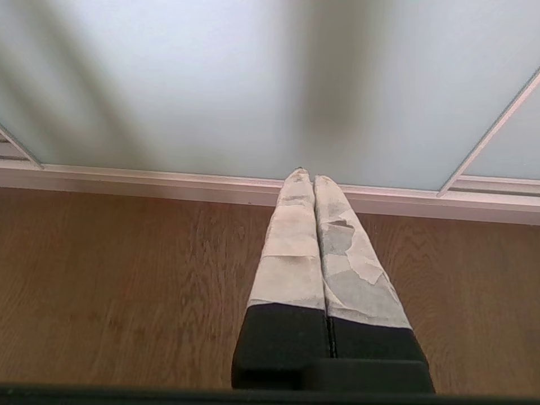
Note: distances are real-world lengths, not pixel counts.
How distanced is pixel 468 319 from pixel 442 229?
0.189 m

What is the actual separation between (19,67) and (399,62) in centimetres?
51.3

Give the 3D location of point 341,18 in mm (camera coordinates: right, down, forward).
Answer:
(78, -203, 396)

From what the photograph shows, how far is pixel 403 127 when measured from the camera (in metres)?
0.537

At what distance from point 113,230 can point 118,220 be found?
0.96 inches

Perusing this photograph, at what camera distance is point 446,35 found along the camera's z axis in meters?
0.395

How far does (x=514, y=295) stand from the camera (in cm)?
73.0

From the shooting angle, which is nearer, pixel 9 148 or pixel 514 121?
pixel 514 121

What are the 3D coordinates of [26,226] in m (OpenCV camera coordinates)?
(-0.518, 0.051, 0.768)

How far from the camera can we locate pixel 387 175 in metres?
0.664

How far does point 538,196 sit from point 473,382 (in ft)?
1.266

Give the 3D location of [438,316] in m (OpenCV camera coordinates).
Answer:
(0.333, 0.226, 0.707)

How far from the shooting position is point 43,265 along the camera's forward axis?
73.1 cm

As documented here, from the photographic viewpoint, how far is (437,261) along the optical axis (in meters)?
0.750

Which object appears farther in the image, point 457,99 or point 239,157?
point 239,157

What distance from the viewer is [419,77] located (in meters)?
0.451

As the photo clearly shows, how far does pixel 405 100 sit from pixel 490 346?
52.2 cm

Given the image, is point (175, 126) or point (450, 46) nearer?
point (450, 46)

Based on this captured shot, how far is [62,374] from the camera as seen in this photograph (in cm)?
64.0

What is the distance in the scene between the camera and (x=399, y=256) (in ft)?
2.461

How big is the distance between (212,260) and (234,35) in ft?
1.481
